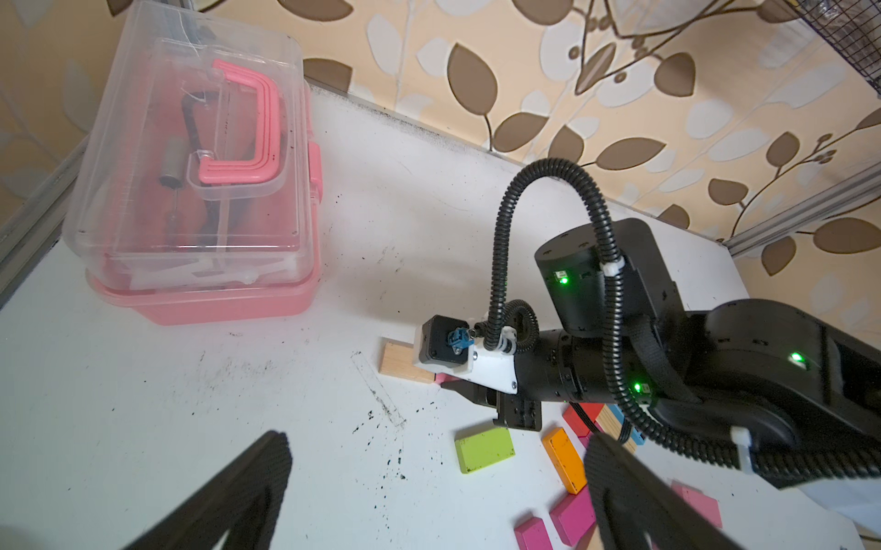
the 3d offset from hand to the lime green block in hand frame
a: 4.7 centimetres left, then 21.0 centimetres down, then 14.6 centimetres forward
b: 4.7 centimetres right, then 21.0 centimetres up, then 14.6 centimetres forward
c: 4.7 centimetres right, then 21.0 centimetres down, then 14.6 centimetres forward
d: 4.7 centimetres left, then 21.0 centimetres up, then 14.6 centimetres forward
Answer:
c
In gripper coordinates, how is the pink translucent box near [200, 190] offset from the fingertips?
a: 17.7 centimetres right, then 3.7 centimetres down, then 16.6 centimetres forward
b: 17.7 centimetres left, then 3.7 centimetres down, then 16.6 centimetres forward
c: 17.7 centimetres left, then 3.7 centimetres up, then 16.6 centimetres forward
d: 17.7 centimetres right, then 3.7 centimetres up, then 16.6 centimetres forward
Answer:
c
